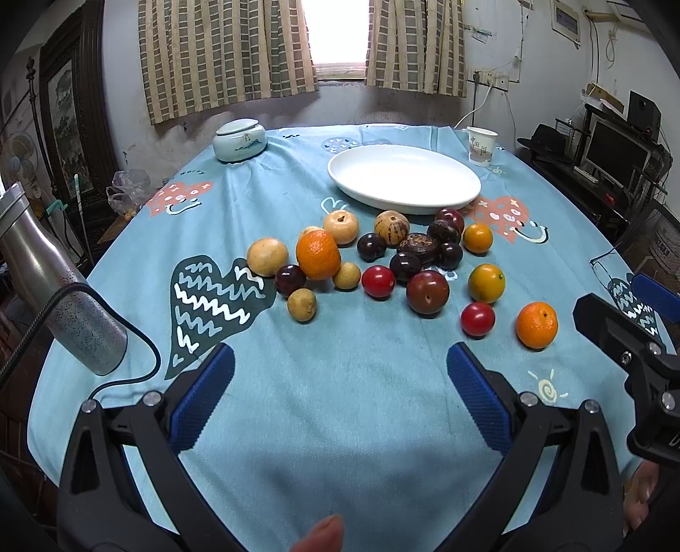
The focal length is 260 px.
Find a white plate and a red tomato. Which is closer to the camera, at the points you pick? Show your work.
White plate: at (404, 179), depth ≈ 42.9 cm
Red tomato: at (378, 282), depth ≈ 23.8 cm
Depths: 23.8 < 42.9
Closer to the camera: red tomato
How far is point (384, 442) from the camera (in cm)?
15.0
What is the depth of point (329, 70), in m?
0.939
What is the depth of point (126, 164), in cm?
109.5
